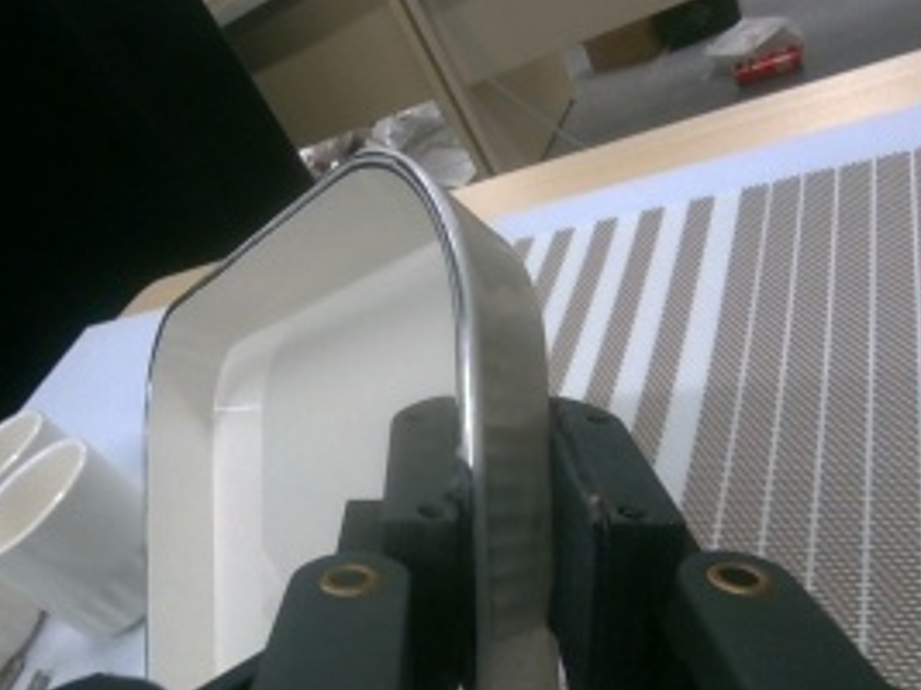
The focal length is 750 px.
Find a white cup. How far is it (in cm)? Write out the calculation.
Position in the image: (56, 536)
Opposite edges: (34, 603), (120, 474)
Size in pixels = sqrt((120 - 34)**2 + (603 - 474)**2) = 155 px
True size ~ 6.2 cm
Distance = focal length * true size / size in pixels = 750 * 6.2 / 155 = 30.0 cm
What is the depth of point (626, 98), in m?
2.01
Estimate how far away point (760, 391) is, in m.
0.24
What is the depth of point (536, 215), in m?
0.40
